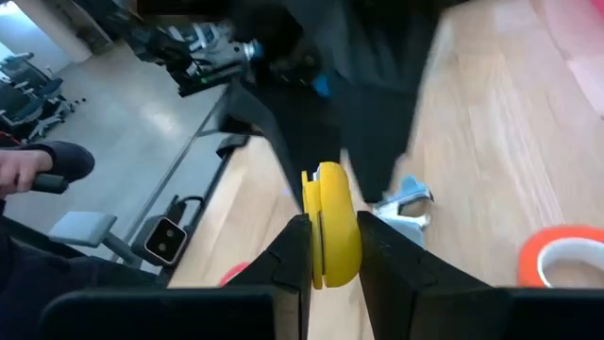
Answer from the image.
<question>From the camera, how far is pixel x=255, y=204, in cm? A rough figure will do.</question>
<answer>37 cm</answer>
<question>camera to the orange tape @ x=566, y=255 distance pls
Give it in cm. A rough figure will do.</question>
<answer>19 cm</answer>
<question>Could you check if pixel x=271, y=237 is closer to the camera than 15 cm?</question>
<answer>no</answer>
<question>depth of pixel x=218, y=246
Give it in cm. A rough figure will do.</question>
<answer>35 cm</answer>
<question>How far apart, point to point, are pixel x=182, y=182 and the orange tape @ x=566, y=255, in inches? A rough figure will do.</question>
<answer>86 in</answer>
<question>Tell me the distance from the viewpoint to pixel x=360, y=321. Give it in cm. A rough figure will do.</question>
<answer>23 cm</answer>
